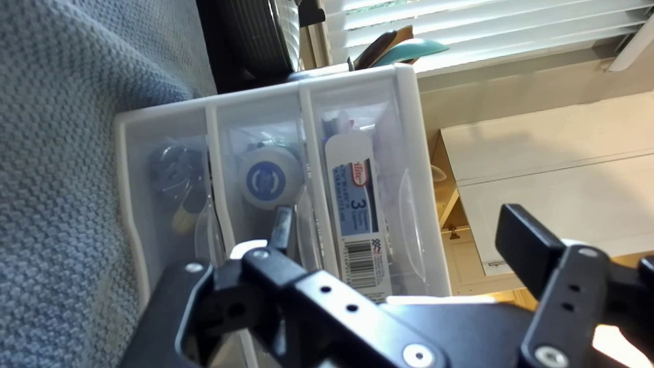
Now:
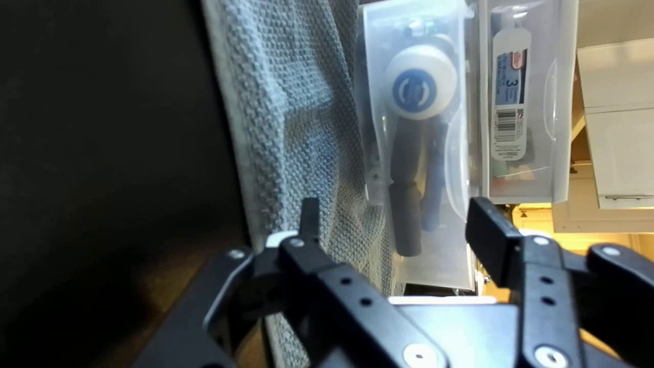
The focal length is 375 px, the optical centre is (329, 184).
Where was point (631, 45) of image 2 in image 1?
[481, 125]
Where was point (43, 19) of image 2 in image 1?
out of view
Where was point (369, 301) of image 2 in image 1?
on the gripper
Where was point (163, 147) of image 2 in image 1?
out of view
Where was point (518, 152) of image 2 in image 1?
hidden
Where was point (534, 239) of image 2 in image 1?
moved
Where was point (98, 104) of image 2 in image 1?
out of view
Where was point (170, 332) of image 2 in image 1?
on the gripper
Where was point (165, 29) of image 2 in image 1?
out of view
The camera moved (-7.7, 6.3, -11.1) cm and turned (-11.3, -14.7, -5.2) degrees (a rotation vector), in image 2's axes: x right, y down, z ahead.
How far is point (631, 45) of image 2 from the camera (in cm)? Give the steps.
In image 1: (481, 125)
Lens distortion: small
Corrected for the turn = (481, 125) rotated by (11.3, 14.7, 5.2) degrees = (632, 51)
Shift in y = 51 − 45 = 6 px, too small to triangulate
Depth ≈ 156.4 cm
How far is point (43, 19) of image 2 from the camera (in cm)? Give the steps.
In image 1: out of view, so can't triangulate
Depth ≈ 8.6 cm
